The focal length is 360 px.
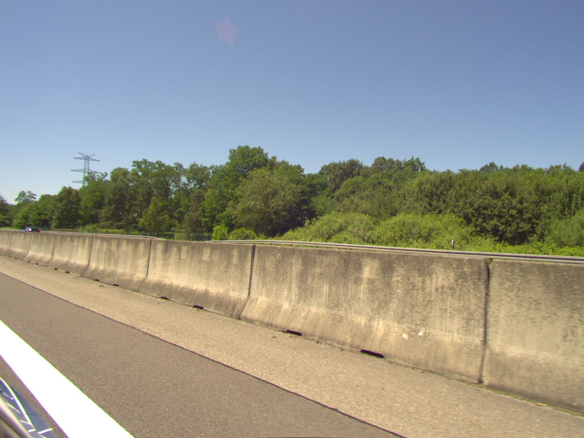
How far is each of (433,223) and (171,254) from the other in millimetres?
29046

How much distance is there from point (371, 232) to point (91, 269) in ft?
83.8

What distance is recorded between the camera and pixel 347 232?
33.4 m

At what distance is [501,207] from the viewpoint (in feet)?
116

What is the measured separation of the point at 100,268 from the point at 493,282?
9.61 m

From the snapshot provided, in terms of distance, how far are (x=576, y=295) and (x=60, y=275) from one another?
12041mm

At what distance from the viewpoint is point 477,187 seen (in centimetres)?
3832

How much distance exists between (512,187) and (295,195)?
33.5 metres

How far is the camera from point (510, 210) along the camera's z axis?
34973 millimetres

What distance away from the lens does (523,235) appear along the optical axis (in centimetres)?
3527

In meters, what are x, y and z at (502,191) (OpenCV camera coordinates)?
(21.43, -2.69, 36.27)

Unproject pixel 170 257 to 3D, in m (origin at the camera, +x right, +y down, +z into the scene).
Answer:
(-2.49, 0.77, 7.60)

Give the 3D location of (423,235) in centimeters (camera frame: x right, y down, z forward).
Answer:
(1168, 144, 3190)

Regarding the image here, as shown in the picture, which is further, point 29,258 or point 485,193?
point 485,193

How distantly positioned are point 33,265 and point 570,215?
3888 cm

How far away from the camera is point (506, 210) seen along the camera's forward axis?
1364 inches

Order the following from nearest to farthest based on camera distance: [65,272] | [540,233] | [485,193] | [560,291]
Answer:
[560,291] → [65,272] → [540,233] → [485,193]

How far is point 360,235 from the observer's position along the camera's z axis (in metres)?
33.0

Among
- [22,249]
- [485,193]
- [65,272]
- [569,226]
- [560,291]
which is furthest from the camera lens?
[485,193]

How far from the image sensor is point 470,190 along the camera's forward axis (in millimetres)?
38990

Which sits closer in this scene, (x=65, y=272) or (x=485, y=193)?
(x=65, y=272)

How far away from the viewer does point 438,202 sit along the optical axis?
131 ft
